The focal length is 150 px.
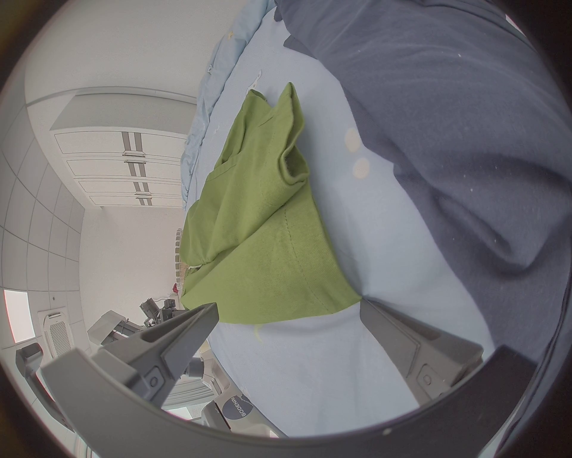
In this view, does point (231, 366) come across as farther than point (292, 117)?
Yes

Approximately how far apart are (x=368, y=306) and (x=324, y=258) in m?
0.03

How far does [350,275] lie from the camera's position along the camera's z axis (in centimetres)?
8.0

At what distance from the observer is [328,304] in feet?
0.28

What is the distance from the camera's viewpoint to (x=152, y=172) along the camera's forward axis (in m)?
1.33

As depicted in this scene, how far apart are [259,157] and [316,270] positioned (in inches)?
3.82

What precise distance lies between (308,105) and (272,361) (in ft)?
0.85

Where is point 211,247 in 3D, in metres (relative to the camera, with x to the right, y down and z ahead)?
(-0.107, 0.026, 0.211)

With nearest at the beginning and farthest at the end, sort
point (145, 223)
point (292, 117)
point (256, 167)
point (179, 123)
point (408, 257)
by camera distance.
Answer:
point (408, 257) < point (292, 117) < point (256, 167) < point (179, 123) < point (145, 223)

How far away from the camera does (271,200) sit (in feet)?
0.33

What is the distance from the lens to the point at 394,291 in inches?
2.40

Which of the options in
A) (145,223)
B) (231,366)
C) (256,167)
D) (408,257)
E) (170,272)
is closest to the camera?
(408,257)

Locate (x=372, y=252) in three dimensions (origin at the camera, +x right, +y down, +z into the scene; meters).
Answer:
(0.044, 0.012, 0.071)

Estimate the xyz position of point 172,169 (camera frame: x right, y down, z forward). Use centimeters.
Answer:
(-125.4, -65.9, 140.8)

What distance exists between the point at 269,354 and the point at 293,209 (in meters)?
0.17

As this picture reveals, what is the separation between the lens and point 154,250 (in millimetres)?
2482

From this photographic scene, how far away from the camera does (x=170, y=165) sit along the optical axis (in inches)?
52.84

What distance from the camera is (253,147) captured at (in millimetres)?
127

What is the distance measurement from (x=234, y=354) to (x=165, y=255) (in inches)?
131.76

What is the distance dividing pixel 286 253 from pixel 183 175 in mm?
1133

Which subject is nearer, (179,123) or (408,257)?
(408,257)

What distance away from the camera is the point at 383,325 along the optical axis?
0.06 m
